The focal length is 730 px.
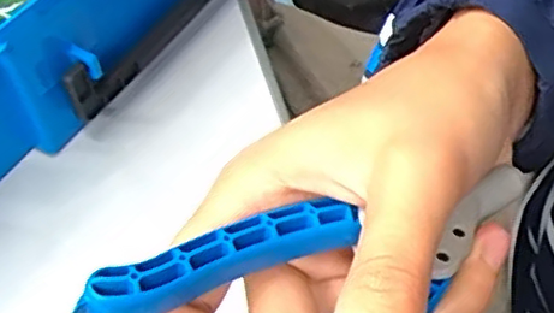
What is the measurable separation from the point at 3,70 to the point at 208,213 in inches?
4.14

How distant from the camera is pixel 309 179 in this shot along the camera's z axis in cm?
20.1

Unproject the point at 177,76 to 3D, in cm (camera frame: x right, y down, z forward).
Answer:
(-4.3, -3.5, 32.0)

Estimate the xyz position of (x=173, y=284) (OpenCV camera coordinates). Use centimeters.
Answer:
(-2.5, 3.2, 18.3)

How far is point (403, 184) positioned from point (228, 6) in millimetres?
190

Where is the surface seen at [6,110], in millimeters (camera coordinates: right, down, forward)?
(-99, -17, 271)

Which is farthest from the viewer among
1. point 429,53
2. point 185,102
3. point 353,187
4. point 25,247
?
point 185,102

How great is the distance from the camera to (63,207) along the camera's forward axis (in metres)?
0.285

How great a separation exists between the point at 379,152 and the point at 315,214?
2.6 cm

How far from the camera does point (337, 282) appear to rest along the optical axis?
216 millimetres

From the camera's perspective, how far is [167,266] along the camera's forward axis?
18.3cm

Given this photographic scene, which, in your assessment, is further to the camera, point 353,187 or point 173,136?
point 173,136

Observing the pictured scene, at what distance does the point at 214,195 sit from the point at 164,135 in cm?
10.3

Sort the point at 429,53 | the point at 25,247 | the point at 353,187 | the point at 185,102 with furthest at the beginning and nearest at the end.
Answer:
1. the point at 185,102
2. the point at 25,247
3. the point at 429,53
4. the point at 353,187

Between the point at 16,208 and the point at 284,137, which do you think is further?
the point at 16,208

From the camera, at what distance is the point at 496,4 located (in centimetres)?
24.6

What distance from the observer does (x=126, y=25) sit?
31.3 cm

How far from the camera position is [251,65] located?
32.5 cm

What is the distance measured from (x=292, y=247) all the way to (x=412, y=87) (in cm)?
5.7

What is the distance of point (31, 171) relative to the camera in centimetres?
29.3

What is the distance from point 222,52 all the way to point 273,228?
0.492ft

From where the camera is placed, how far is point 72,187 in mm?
289

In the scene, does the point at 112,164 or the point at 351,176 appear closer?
the point at 351,176
